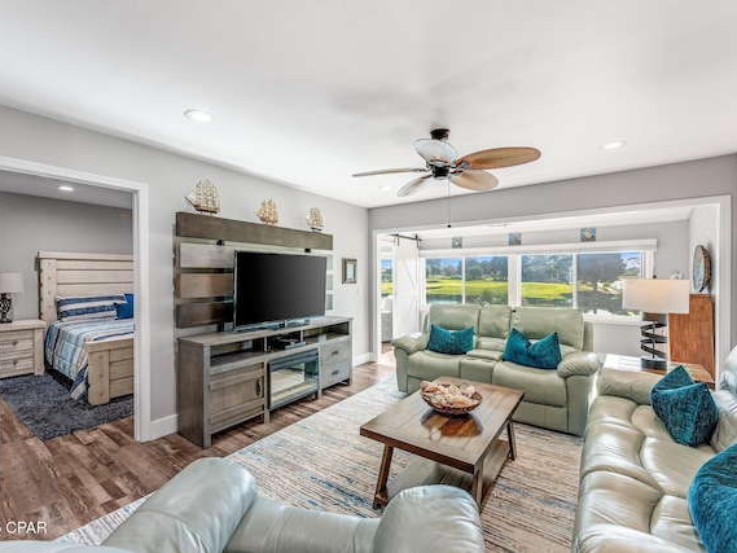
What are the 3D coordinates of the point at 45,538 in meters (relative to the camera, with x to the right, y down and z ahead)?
(-1.74, 1.41, 1.82)

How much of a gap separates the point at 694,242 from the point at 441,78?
4742mm

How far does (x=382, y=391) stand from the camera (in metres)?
4.00

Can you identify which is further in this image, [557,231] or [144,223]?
[557,231]

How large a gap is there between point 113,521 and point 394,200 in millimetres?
4265

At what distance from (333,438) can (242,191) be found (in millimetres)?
2633

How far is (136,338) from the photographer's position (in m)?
2.83

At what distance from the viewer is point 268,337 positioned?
3.46 m

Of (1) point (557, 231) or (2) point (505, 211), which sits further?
(1) point (557, 231)

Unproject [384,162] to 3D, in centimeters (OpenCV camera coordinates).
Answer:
(15, -109, 325)

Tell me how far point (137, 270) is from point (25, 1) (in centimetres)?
188

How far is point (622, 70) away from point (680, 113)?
0.89m

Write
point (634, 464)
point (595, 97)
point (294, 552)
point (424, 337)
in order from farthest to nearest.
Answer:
point (424, 337), point (595, 97), point (634, 464), point (294, 552)

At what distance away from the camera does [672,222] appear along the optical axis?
16.5ft

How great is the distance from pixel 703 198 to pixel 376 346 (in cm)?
415

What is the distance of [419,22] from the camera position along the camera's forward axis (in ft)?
4.75

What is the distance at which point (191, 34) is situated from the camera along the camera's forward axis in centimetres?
152

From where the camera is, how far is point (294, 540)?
1044 millimetres

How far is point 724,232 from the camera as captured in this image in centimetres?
302

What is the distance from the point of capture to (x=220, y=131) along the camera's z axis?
256 cm

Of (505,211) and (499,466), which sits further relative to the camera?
(505,211)

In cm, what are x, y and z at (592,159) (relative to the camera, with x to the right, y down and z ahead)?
(209, -109, 316)

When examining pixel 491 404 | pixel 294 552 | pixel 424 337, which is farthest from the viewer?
pixel 424 337
